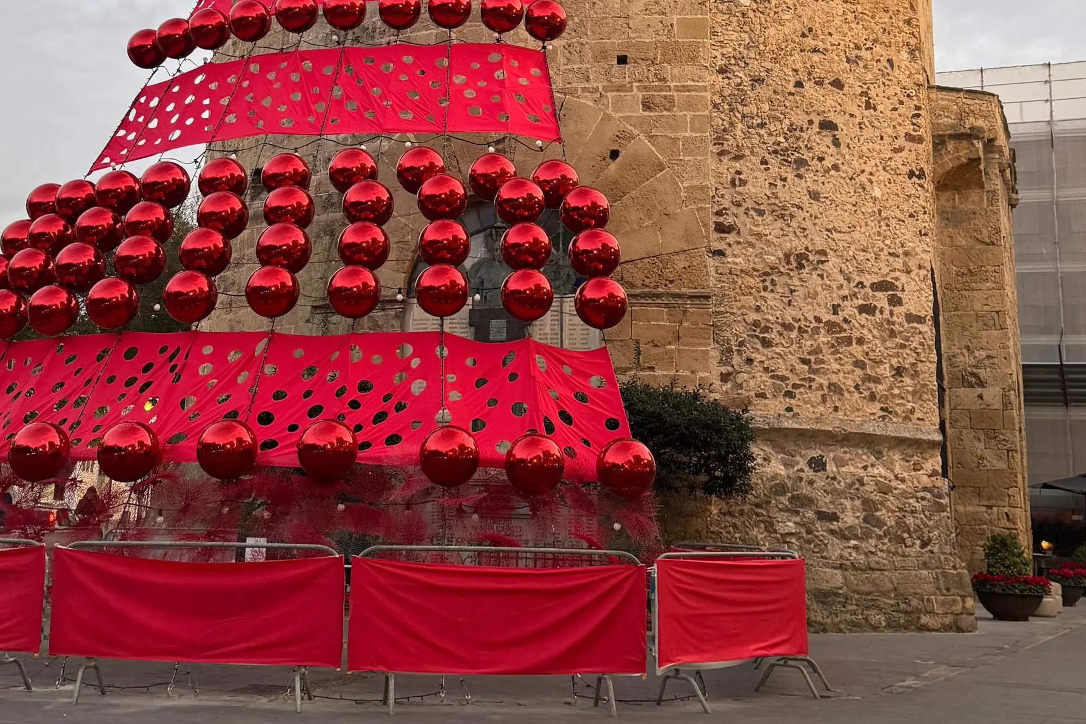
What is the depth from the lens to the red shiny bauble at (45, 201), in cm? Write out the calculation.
Edge pixels: (60, 185), (29, 218)
Physical span parallel to the image plane ≈ 38.3 cm
Apparent span = √((60 - 29)² + (218 - 185)²) = 45 px
Focal length ≈ 1160 px
Distance = focal length · physical span / apparent span = 1160 · 38.3 / 45 = 987.3 cm
